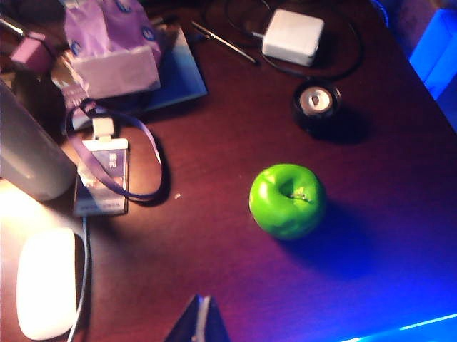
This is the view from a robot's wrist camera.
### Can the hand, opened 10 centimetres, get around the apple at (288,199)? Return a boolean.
true

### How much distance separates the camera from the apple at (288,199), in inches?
12.3 inches

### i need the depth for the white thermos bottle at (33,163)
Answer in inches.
13.5 inches

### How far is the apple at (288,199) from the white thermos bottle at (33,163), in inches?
10.5 inches

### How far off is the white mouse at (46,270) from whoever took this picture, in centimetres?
34.6 centimetres

